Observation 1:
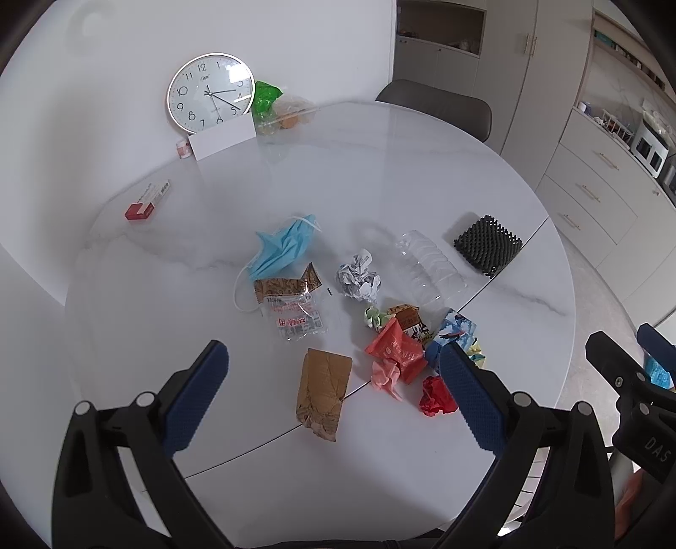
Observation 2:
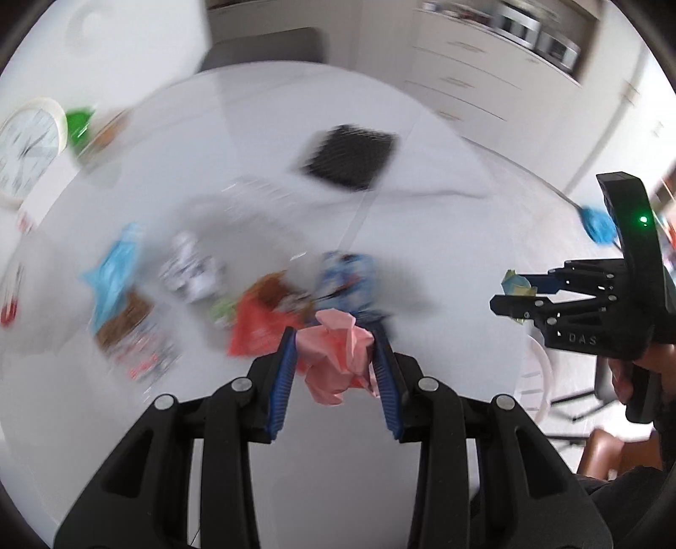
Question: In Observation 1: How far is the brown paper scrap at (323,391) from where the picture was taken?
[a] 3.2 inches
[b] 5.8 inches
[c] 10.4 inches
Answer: c

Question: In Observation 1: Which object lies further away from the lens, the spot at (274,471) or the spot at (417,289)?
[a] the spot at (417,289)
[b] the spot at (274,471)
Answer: a

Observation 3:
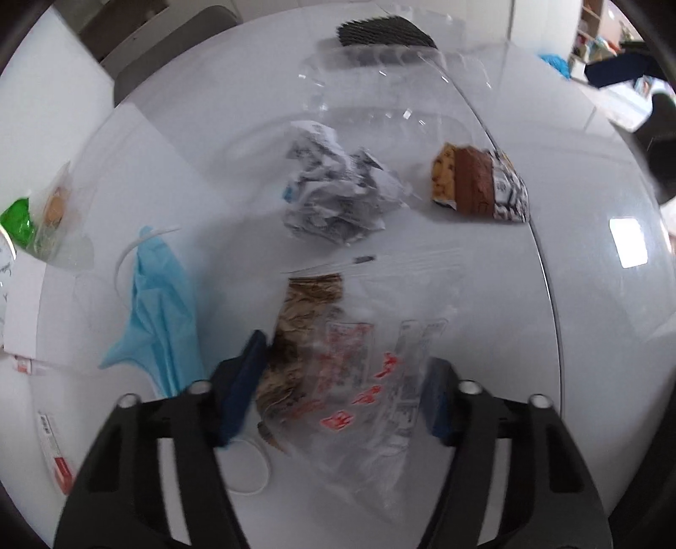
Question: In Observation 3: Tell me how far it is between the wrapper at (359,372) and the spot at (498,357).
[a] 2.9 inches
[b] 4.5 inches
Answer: a

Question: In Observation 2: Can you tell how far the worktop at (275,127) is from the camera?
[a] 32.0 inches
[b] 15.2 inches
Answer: b

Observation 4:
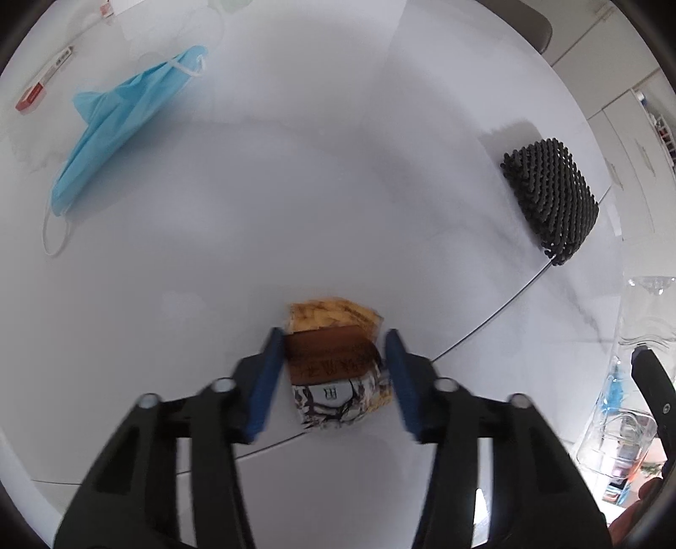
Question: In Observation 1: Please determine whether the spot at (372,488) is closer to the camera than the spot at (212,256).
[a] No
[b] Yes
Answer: b

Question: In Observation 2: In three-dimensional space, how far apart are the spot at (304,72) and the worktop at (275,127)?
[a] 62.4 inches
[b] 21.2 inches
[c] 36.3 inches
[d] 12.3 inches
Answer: d

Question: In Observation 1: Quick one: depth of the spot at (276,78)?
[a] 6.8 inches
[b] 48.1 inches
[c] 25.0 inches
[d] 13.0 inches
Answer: c

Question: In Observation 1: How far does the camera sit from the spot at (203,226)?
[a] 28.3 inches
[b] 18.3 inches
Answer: b

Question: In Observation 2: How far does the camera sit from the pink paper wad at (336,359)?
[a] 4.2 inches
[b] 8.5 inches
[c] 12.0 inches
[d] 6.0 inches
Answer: a

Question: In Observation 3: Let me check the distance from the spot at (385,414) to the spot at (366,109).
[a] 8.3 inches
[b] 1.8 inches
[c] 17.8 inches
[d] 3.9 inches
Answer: a

